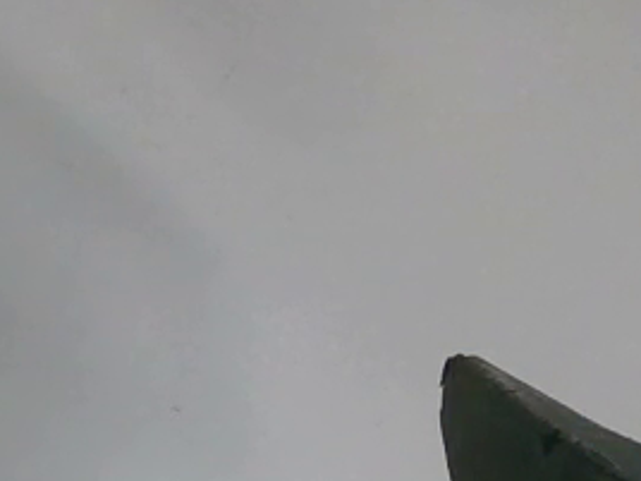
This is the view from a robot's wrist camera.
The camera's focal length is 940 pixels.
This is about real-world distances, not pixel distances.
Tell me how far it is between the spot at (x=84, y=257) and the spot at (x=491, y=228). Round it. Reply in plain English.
Somewhere around 0.12 m.
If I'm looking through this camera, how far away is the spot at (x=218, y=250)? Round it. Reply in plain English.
Maybe 0.27 m.
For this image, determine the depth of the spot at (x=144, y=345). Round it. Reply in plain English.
The camera is 0.27 m from the spot at (x=144, y=345).
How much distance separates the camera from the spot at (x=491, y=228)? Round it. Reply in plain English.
Its depth is about 0.29 m.
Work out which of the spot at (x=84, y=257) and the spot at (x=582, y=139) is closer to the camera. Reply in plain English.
the spot at (x=84, y=257)
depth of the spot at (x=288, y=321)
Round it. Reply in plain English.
0.28 m or so.
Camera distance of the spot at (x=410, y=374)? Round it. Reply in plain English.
I'd estimate 0.29 m.
